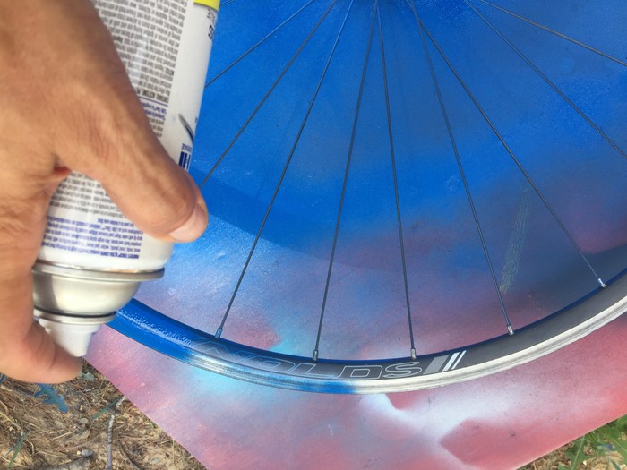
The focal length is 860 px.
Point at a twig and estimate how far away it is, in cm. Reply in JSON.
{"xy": [110, 432], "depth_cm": 75.4}
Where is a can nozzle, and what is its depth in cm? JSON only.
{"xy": [70, 336], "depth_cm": 42.3}
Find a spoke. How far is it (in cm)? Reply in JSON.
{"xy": [396, 188], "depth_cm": 63.2}
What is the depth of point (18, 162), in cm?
37.2
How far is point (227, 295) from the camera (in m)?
0.66
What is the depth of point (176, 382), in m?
0.71
